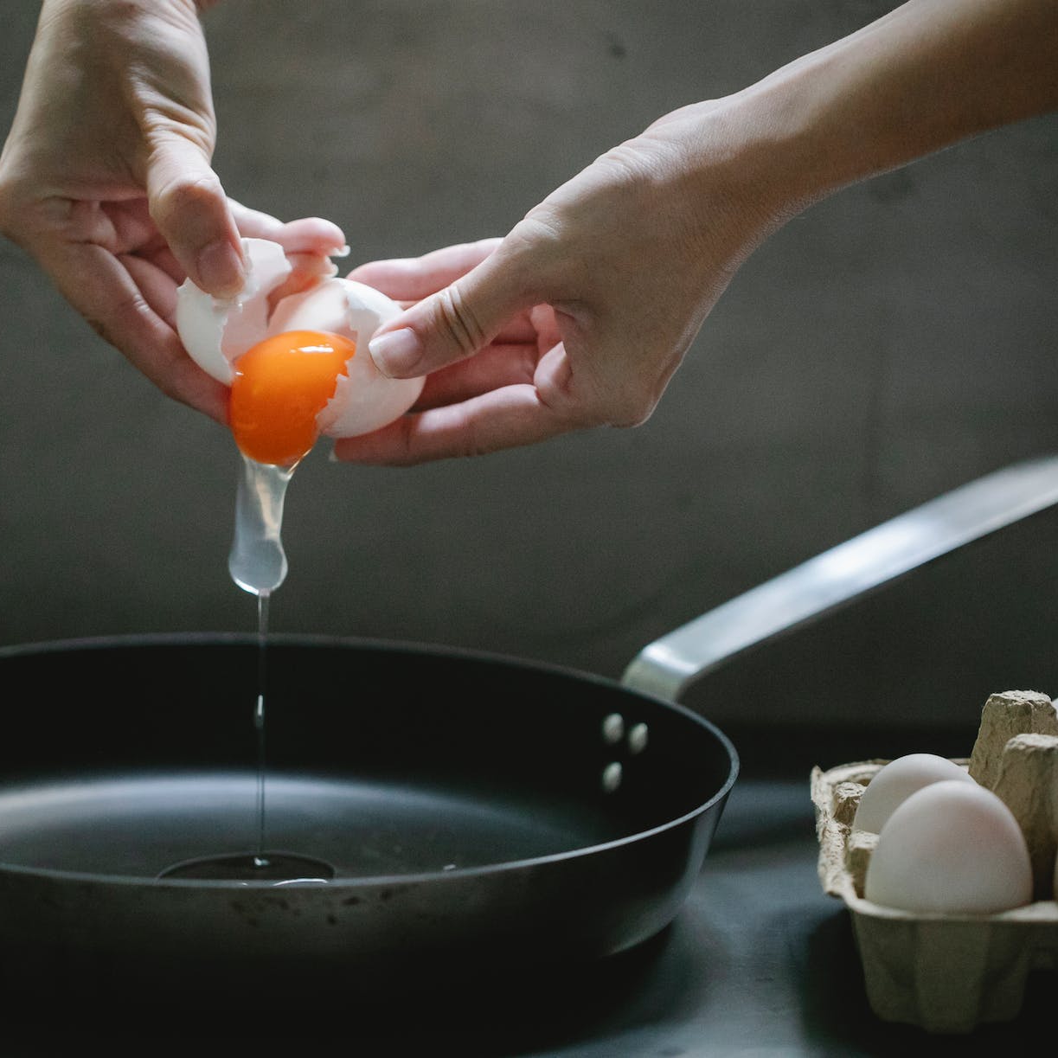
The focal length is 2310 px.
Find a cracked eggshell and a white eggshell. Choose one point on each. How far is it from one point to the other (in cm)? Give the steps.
Cracked eggshell: pixel (361, 375), depth ~ 62.9 cm
White eggshell: pixel (298, 310), depth ~ 63.9 cm
Gap across the image ~ 2.5 cm
Depth gap = 63.9 - 62.9 = 1.0 cm
Total distance = sqrt(gap across the image**2 + depth gap**2) = sqrt(2.5**2 + 1.0**2) = 2.7 cm
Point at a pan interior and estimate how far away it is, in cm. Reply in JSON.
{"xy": [193, 756], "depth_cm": 69.8}
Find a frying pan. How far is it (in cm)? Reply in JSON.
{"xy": [352, 789], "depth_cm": 68.8}
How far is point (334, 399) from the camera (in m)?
0.63
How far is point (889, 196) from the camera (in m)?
0.73
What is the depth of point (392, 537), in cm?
75.8
